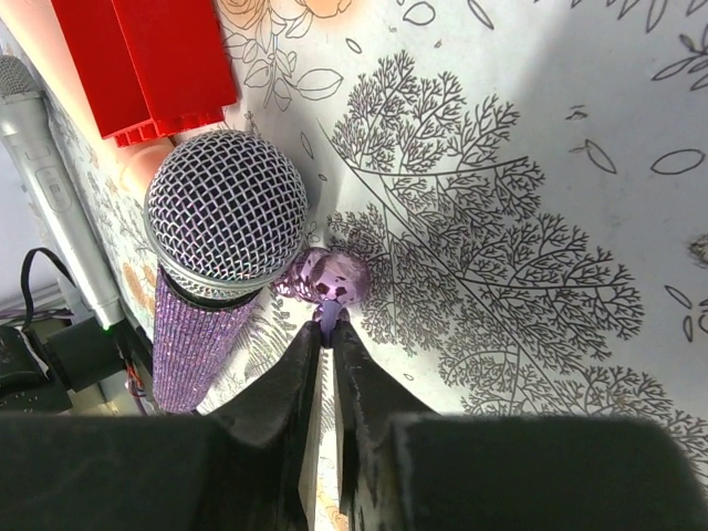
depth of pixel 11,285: 72 cm
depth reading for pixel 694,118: 8 cm
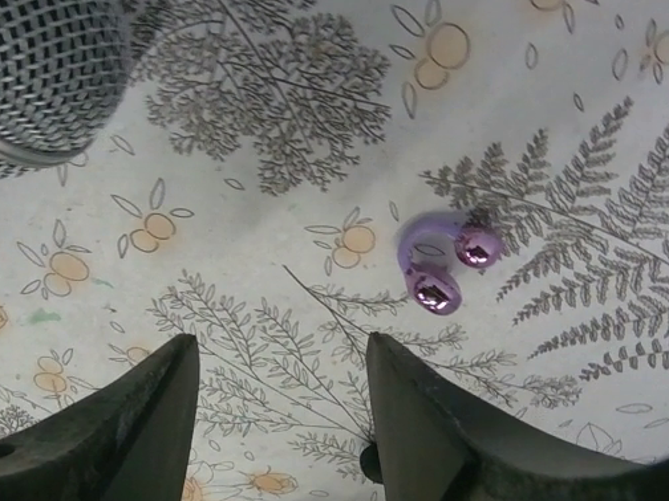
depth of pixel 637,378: 21 cm
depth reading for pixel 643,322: 20 cm
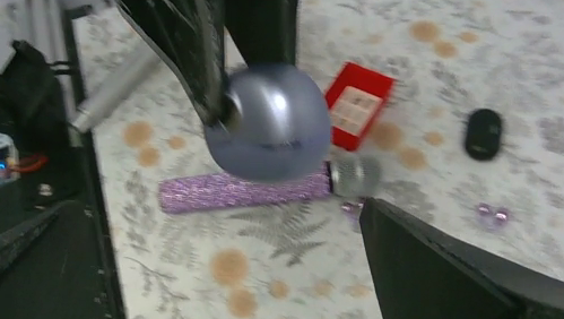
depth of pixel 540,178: 55 cm
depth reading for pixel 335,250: 52 cm
